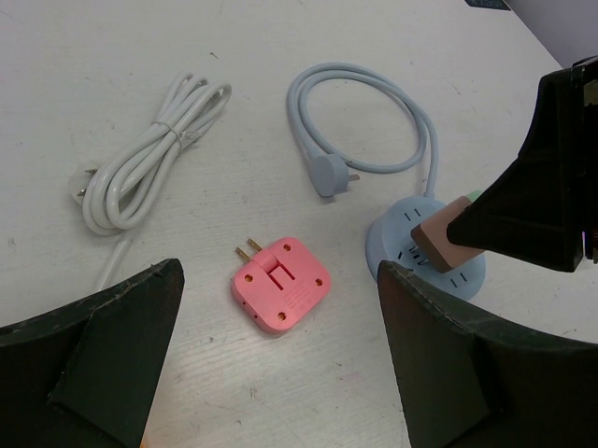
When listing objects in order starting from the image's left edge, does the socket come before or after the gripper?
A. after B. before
A
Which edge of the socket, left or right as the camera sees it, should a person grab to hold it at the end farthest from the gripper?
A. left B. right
B
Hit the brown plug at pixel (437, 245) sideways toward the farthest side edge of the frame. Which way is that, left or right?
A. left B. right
A
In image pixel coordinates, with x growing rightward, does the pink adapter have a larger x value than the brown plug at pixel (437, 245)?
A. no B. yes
A
